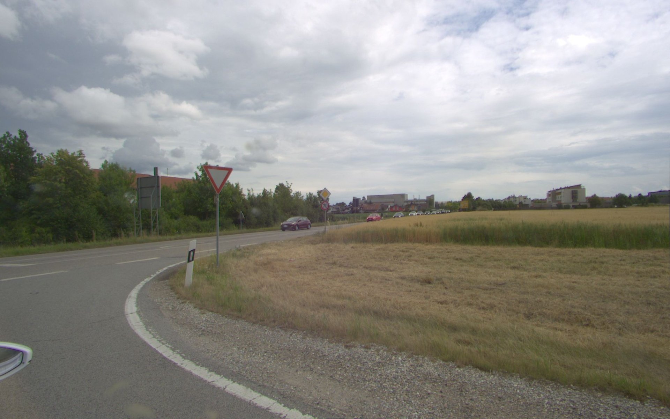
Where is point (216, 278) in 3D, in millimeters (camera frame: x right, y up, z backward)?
(-2738, -1390, -7857)

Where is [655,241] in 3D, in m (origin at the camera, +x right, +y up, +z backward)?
(12.53, -0.96, -13.42)

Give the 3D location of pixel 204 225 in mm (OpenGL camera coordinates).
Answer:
(-15066, -1076, -39312)

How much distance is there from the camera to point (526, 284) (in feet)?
24.5

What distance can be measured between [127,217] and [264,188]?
26563 mm

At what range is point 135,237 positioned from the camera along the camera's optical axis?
26137mm

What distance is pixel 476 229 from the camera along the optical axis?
16.5 m

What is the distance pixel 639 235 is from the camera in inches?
550

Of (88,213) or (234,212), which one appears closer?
(88,213)

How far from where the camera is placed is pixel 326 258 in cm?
1150

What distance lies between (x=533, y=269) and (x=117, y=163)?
40365mm

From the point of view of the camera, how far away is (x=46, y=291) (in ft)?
23.0

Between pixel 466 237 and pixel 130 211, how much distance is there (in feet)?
97.7

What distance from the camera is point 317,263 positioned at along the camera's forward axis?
420 inches

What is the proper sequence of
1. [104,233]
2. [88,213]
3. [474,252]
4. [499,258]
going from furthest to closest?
[104,233]
[88,213]
[474,252]
[499,258]

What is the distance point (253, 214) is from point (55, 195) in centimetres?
2262

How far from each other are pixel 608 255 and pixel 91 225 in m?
32.9

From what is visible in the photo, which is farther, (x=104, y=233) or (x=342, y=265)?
(x=104, y=233)

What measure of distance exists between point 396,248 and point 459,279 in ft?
20.9

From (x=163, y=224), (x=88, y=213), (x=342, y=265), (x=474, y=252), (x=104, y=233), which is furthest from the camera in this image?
(x=163, y=224)

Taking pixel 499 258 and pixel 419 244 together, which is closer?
pixel 499 258

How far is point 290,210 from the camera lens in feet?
195

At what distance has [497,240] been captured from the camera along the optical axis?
52.3 feet
